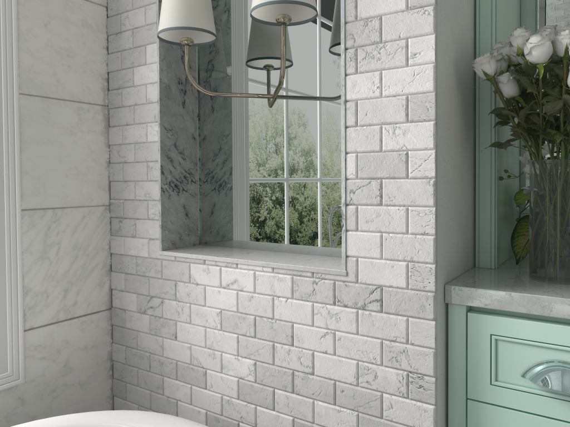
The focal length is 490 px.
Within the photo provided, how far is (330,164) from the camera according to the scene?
1508mm

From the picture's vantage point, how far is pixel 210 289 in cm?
155

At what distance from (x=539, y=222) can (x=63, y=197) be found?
1.46 metres

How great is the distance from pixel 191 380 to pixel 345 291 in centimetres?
67

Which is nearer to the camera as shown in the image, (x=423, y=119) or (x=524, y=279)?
(x=423, y=119)

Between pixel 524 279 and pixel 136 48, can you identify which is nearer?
pixel 524 279

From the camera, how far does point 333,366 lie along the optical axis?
4.29 feet

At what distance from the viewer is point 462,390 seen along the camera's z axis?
3.94 ft

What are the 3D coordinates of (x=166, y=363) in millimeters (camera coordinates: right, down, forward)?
(-401, 581, 1673)

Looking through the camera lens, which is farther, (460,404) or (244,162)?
(244,162)

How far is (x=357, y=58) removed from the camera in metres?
1.25

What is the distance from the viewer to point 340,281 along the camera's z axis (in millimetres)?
1296

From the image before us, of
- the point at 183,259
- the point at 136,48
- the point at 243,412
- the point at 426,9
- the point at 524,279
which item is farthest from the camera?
the point at 136,48

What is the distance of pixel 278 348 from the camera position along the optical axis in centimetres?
141

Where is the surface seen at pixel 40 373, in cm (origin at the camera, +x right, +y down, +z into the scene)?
(-80, 59, 161)

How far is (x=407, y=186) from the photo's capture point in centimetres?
118

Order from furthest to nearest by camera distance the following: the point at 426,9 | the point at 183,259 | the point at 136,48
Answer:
1. the point at 136,48
2. the point at 183,259
3. the point at 426,9

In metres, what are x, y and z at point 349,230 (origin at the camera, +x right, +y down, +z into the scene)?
(0.17, 0.10, 1.28)

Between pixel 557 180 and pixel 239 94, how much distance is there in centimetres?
94

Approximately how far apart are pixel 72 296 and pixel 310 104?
1.05 m

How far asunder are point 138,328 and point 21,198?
590 mm

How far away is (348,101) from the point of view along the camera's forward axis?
1272 mm

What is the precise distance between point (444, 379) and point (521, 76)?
2.50 ft
